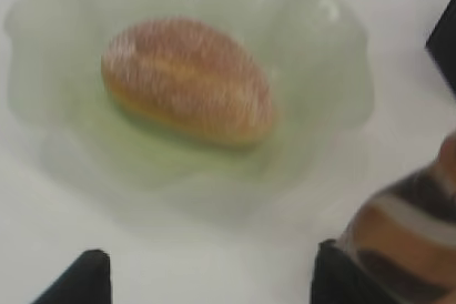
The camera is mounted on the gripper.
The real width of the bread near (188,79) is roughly 6.4 cm.
